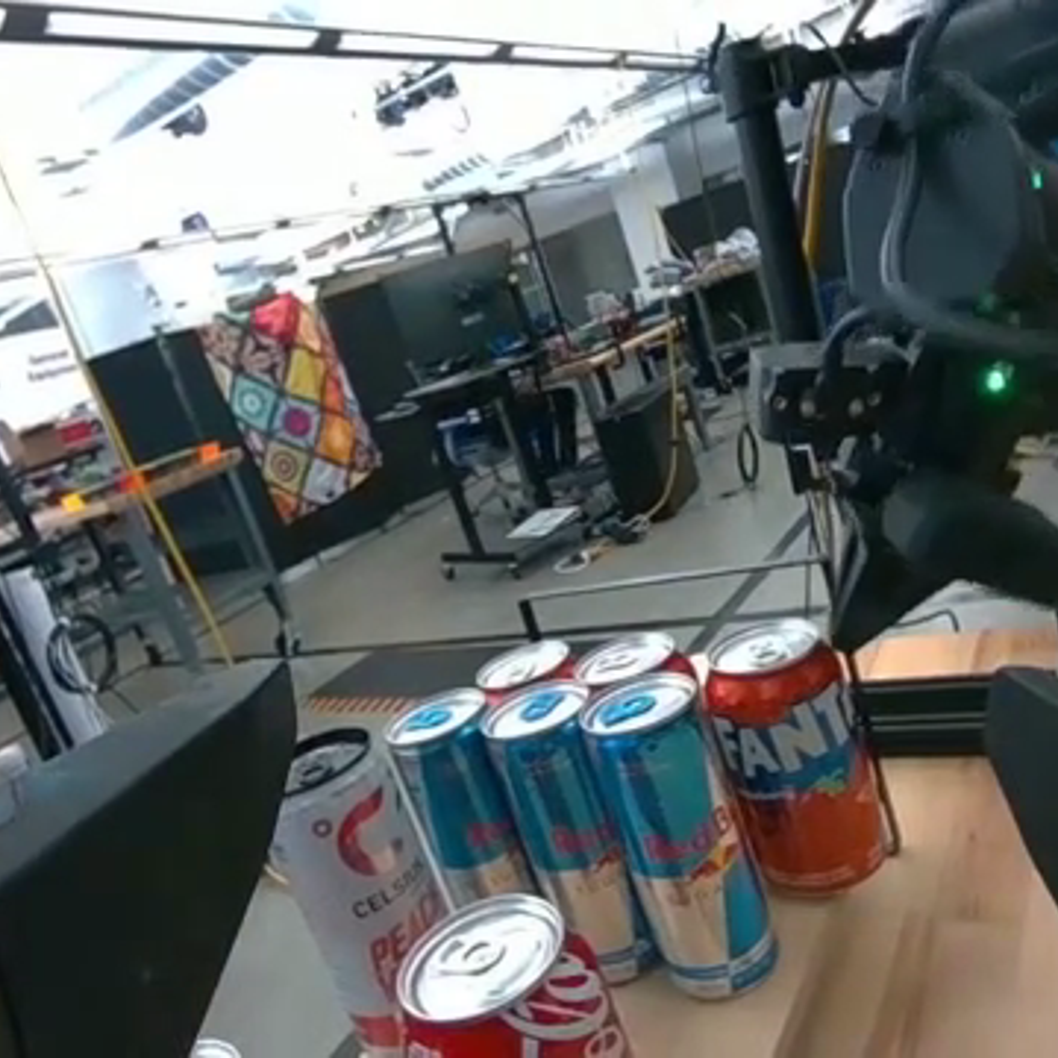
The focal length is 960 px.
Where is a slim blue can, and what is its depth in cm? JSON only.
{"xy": [689, 862], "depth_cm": 39.5}
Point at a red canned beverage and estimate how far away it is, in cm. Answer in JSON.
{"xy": [501, 974], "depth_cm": 28.1}
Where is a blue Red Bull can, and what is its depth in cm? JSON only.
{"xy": [436, 736], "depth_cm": 44.2}
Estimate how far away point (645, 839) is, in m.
0.397
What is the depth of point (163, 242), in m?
5.181
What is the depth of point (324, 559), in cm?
593.4
